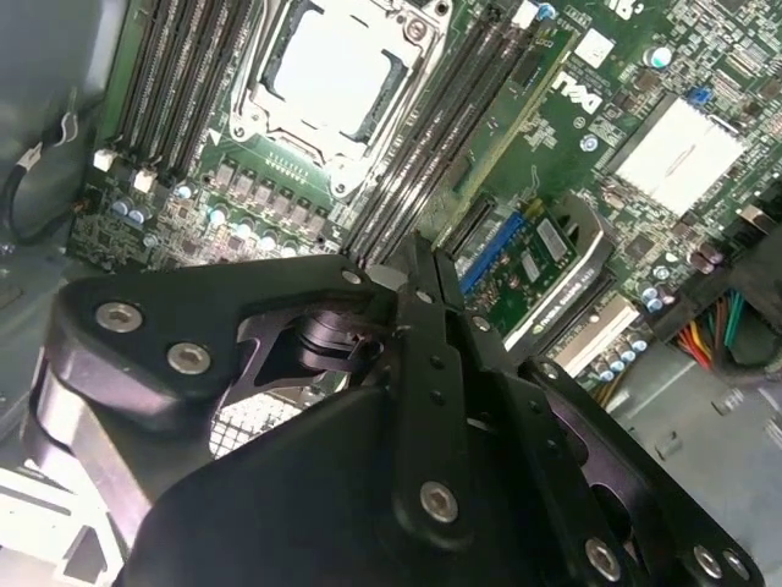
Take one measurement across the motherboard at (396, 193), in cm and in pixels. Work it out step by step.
Real size ≈ 35.3 cm
Opposite edges: (86, 193), (765, 193)
Apparent size = 765 - 86 = 679 px
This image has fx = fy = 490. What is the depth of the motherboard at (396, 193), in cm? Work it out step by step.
Depth = focal length × real size / apparent size = 490 × 35.3 / 679 = 25.5 cm
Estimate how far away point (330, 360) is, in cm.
11.7
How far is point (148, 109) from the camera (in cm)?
22.9
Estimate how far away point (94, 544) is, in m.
0.441
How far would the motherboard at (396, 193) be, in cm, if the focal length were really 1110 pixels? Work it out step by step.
Depth = focal length × real size / apparent size = 1110 × 35.3 / 679 = 57.7 cm
